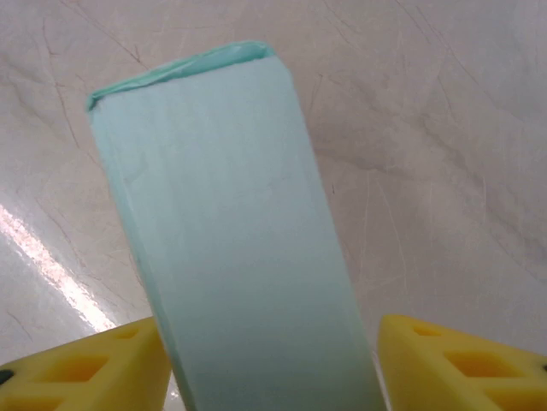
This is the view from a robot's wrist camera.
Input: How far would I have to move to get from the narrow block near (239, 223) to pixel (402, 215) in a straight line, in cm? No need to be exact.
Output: About 14 cm, straight-line.
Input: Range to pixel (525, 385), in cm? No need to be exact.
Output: Somewhere near 6 cm.
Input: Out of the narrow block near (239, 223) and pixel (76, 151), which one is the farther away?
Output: It's pixel (76, 151).
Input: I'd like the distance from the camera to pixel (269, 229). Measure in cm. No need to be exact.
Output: About 7 cm.
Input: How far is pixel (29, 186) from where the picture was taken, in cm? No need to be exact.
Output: Roughly 16 cm.
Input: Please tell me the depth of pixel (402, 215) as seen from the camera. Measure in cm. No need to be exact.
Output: 19 cm or so.
